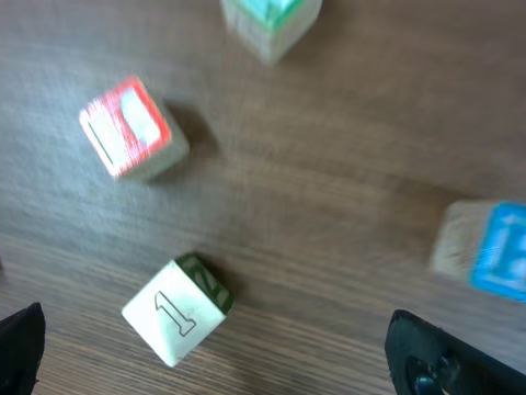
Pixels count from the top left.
how much do we shift the wrist sideways to center the fingers on the green-faced cube at (176, 311)
I need it in mm. A rough figure will do.
left: 15 millimetres
i need the depth for the green-faced cube at (176, 311)
I need it in mm. A rough figure will do.
134 millimetres
